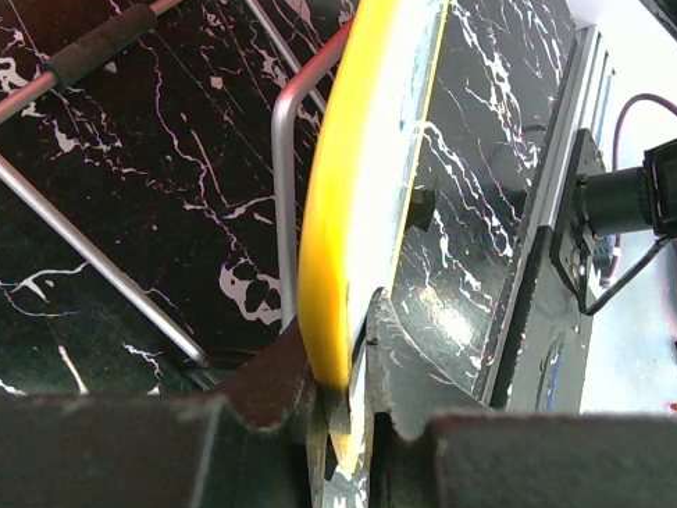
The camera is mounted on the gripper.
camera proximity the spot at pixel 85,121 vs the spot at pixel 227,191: The spot at pixel 85,121.
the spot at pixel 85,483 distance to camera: 3.1 cm.
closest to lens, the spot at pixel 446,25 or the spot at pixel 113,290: The spot at pixel 113,290.
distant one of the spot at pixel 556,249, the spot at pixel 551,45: The spot at pixel 551,45.
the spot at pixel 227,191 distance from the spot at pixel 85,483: 21.7 cm.
